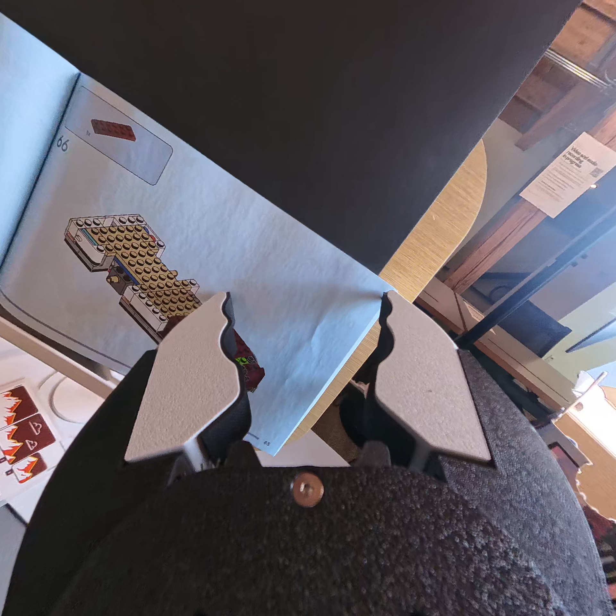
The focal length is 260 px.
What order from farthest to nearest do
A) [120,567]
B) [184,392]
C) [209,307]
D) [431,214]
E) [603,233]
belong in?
[603,233], [431,214], [209,307], [184,392], [120,567]

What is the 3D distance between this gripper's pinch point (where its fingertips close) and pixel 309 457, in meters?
0.30

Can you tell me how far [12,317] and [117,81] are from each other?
137mm

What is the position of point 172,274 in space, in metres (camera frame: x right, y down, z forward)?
(-0.071, -0.018, 0.135)

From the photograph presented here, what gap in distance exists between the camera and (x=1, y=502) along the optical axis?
0.20 metres

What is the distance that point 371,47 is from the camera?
0.378 feet

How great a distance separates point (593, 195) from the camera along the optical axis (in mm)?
2318

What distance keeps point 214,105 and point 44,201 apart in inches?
3.84

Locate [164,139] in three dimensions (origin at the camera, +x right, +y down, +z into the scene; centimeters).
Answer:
(-6.8, -8.0, 12.2)

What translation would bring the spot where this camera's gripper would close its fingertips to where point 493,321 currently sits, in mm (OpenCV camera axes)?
(773, 66, 932)

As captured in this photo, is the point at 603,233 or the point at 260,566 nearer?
the point at 260,566

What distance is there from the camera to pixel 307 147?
12.5 cm

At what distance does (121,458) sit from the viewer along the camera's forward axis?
58mm

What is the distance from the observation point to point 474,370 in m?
0.08

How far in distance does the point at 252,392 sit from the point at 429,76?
179 mm

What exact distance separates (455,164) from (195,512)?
15.9cm

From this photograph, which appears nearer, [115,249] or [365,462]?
[365,462]

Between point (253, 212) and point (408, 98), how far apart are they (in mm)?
88

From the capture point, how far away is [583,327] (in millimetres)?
3370

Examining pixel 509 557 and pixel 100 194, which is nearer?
pixel 509 557

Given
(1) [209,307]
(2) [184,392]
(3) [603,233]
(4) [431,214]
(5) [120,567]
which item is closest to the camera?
(5) [120,567]

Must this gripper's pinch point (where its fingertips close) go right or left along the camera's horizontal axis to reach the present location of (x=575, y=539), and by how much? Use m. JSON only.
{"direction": "right", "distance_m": 0.048}

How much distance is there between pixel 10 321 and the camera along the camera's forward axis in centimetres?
14.3

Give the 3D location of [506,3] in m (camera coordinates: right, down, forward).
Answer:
(0.083, -0.127, 0.108)

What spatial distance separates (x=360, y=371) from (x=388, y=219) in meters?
1.70

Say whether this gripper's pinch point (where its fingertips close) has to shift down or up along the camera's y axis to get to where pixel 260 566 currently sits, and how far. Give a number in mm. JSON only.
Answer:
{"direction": "down", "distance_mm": 49}

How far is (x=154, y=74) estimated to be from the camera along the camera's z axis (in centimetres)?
12.4
